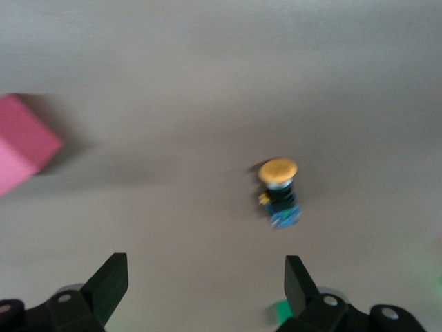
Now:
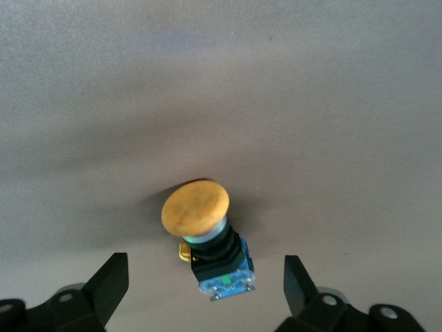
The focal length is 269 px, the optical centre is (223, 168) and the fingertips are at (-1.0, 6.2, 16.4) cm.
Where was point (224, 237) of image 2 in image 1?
[288, 188]
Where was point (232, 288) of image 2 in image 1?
[287, 221]
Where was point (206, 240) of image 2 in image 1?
[279, 188]
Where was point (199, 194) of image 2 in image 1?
[280, 164]
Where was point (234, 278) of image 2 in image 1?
[290, 214]
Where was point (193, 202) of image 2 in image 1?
[277, 167]
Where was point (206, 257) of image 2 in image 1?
[278, 198]
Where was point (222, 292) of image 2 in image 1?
[281, 223]
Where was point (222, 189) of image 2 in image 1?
[291, 163]
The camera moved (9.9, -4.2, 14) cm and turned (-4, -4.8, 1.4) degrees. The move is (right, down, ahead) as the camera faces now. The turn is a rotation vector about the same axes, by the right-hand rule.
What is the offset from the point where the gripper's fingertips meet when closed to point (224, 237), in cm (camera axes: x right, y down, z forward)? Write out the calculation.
Match in image 1: (288, 188)
Lens distortion: small
Without the rotation = (288, 188) rotated by (4, 4.8, -1.4) degrees = (312, 168)
Disparity in x = 312 - 224 = 88 px
Pixels from centre = 312 - 223 = 89 px
Depth = (focal length · move right - pixels from centre · move ahead) / disparity = (269 · 9.9 - 89 · 14) / 88 = (2663.1 - 1246) / 88 = 1417.1 / 88 = 16.1 cm
Right of the camera = (x - centre x) · depth / focal length = (224 - 223) · 16.1 / 269 = 0.1 cm
Down from the camera = (y - centre y) · depth / focal length = (237 - 168) · 16.1 / 269 = 4.1 cm
From the fingertips = (right, down, depth) - fingertips = (0.1, 4.1, 16.1) - (-1.0, 6.2, 16.4) = (1.1, -2.1, -0.3) cm
Would closing now pinch that exact spot? no
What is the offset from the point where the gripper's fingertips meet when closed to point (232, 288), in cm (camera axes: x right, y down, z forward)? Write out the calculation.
Match in image 1: (287, 221)
Lens distortion: small
Without the rotation = (287, 221) rotated by (4, 4.8, -1.4) degrees = (312, 201)
Disparity in y = 201 - 288 = -87 px
Pixels from centre = 201 - 168 = 33 px
Depth = (focal length · move down - pixels from centre · move ahead) / disparity = (269 · (-4.2) - 33 · 14) / (-87) = (-1129.8 - 462) / (-87) = -1591.8 / (-87) = 18.3 cm
Right of the camera = (x - centre x) · depth / focal length = (232 - 223) · 18.3 / 269 = 0.6 cm
Down from the camera = (y - centre y) · depth / focal length = (288 - 168) · 18.3 / 269 = 8.2 cm
From the fingertips = (right, down, depth) - fingertips = (0.6, 8.2, 18.3) - (-1.0, 6.2, 16.4) = (1.6, 2.0, 1.9) cm
Would closing now pinch that exact spot? no
